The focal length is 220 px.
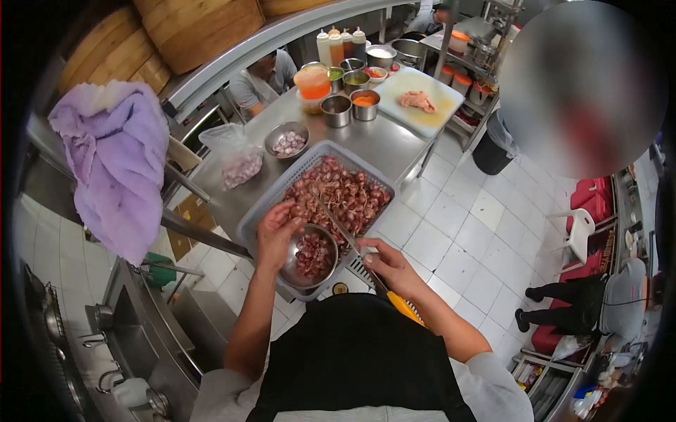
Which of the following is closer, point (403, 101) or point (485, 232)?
point (403, 101)

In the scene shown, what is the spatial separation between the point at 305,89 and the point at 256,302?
730 mm

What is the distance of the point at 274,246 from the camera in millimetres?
417

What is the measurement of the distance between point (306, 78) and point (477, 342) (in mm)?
960

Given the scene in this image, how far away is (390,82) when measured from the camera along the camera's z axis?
0.835m

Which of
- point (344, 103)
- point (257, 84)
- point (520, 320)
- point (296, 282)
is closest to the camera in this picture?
point (296, 282)

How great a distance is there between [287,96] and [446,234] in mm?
1363

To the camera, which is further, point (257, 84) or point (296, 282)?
point (257, 84)

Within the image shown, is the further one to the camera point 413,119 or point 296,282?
point 413,119

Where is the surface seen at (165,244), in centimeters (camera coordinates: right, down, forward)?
(-160.9, 20.0, 146.0)

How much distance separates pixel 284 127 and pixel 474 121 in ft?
4.837

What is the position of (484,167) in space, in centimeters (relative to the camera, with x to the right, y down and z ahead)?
(119.6, -45.9, 148.6)

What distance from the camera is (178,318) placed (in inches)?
38.34

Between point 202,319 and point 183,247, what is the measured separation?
863 millimetres

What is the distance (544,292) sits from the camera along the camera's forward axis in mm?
1107

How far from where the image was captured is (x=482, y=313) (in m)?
1.224

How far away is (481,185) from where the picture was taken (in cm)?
151.2

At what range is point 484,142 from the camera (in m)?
1.398

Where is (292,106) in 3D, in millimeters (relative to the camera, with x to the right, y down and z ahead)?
(-227, -528, 860)

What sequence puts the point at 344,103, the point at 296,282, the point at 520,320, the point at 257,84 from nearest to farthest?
1. the point at 296,282
2. the point at 344,103
3. the point at 257,84
4. the point at 520,320

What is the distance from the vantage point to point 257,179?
2.476ft

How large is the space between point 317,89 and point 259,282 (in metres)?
0.704

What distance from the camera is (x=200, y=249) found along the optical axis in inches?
60.44
